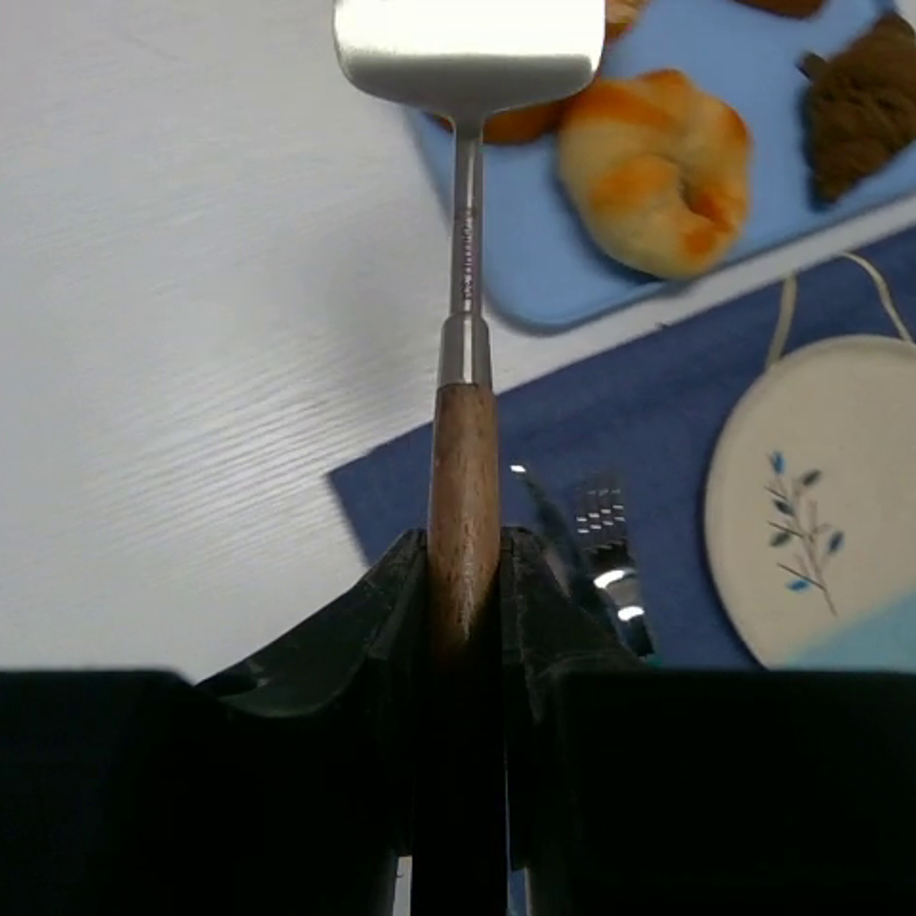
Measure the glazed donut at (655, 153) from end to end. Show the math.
Real size ≈ 10.3 cm
Edges: (655, 71), (655, 275)
Apparent size = 275 − 71 = 204 px
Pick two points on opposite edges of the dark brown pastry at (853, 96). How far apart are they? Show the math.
Real size ≈ 6.4 cm
Edges: (830, 58), (892, 158)
Apparent size = √((892 − 830)² + (158 − 58)²) = 118 px
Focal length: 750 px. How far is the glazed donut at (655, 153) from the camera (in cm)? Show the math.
Distance = focal length × real size / apparent size = 750 × 10.3 / 204 = 37.9 cm
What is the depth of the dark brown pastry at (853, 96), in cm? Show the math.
Distance = focal length × real size / apparent size = 750 × 6.4 / 118 = 40.7 cm
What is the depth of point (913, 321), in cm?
43.1
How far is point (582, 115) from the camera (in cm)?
36.5
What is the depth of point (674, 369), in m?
0.397
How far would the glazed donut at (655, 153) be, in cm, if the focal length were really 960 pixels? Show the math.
Distance = focal length × real size / apparent size = 960 × 10.3 / 204 = 48.5 cm
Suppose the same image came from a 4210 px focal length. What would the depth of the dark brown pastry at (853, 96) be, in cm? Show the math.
Distance = focal length × real size / apparent size = 4210 × 6.4 / 118 = 228.3 cm
